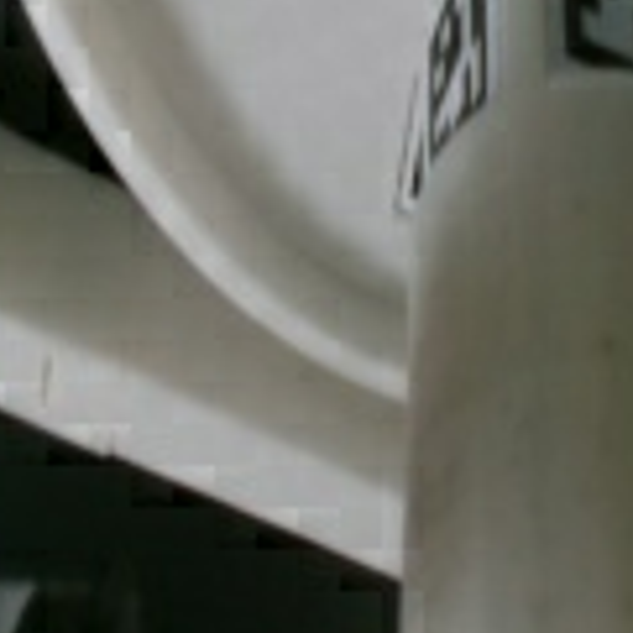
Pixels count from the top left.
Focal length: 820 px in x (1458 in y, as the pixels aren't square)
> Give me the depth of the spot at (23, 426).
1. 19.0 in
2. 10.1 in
2.
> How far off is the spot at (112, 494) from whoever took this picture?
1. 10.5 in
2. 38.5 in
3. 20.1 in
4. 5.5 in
1.
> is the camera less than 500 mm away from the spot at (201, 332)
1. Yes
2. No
1.
